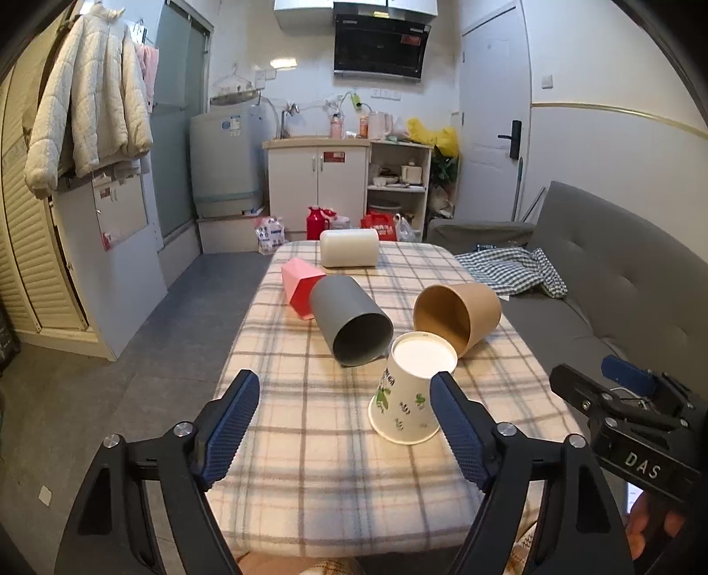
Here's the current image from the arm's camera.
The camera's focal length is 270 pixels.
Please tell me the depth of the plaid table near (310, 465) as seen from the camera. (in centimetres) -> 19.4 centimetres
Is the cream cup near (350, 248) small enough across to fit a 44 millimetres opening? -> nope
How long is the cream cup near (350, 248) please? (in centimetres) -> 10.7 centimetres
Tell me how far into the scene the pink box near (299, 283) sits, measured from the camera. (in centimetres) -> 33.7 centimetres
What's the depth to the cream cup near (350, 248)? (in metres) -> 0.473 metres
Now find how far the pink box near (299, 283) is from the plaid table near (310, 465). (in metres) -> 0.214 metres
